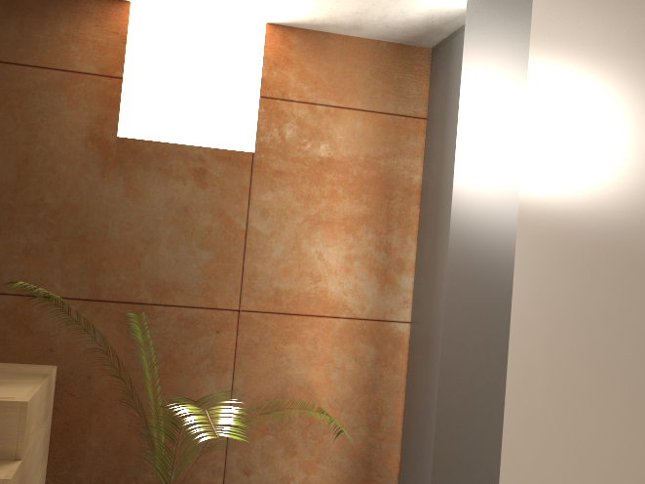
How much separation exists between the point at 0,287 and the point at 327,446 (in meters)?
1.58

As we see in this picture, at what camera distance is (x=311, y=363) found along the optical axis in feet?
13.0

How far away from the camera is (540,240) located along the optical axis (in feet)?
7.58

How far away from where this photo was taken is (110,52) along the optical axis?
3.81 metres

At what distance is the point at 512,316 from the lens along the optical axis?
244cm

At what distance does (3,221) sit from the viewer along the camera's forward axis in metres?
3.70

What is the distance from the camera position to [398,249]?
4058 millimetres

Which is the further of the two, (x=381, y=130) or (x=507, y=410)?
(x=381, y=130)

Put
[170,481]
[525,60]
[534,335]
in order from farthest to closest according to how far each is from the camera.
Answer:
1. [170,481]
2. [525,60]
3. [534,335]

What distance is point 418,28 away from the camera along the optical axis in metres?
3.83

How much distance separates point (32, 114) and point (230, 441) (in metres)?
1.65

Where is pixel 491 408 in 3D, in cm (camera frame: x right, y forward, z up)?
(57, 289, -56)

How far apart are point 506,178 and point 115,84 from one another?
1828 millimetres

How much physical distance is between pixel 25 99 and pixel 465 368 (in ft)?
7.10

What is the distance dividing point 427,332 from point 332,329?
449 mm

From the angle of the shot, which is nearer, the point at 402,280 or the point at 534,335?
the point at 534,335

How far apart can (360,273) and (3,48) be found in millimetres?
1833

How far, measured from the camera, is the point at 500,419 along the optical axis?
2833 mm

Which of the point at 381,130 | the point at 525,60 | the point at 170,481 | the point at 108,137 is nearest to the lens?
the point at 525,60

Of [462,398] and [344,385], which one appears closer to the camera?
[462,398]

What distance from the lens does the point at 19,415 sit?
108 inches

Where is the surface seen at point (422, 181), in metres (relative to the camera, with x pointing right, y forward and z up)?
(0.47, 4.08, 0.28)

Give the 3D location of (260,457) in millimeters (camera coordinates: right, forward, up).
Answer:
(-274, 3897, -960)
